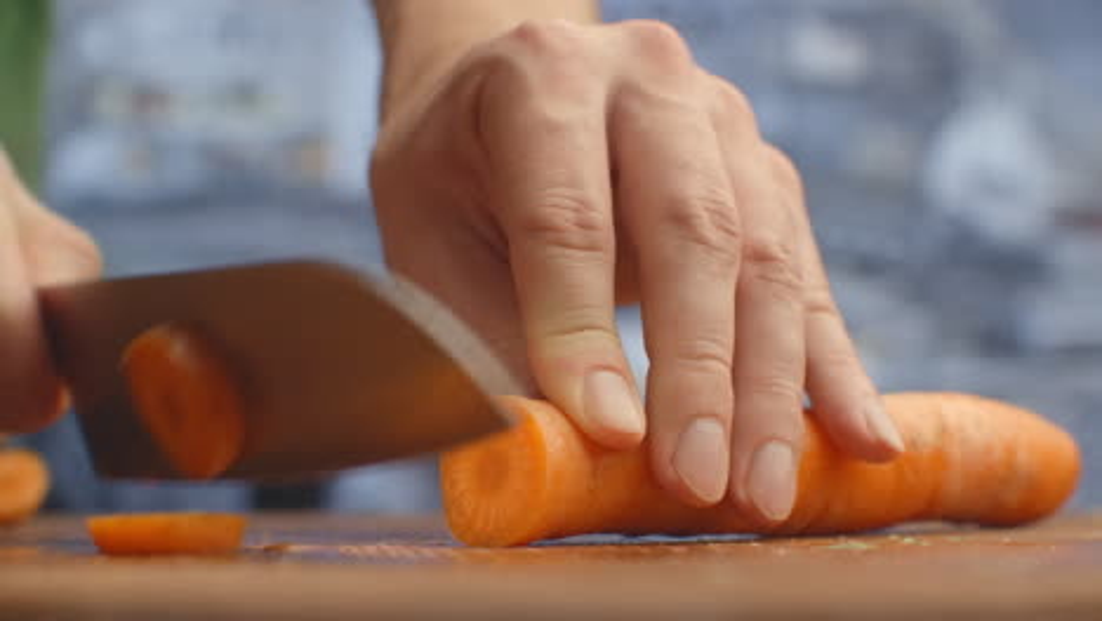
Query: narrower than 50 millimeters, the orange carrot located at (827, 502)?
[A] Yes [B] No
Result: [A] Yes
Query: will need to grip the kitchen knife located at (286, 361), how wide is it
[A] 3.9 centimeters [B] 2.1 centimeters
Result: [A] 3.9 centimeters
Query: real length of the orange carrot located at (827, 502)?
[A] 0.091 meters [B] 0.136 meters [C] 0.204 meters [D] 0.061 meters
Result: [B] 0.136 meters
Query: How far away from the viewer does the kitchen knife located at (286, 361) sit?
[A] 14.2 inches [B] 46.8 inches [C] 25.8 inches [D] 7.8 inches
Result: [A] 14.2 inches
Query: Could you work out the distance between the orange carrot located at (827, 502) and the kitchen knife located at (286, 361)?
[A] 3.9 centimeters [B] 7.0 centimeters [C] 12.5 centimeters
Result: [C] 12.5 centimeters
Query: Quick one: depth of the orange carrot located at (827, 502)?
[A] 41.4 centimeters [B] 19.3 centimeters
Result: [A] 41.4 centimeters
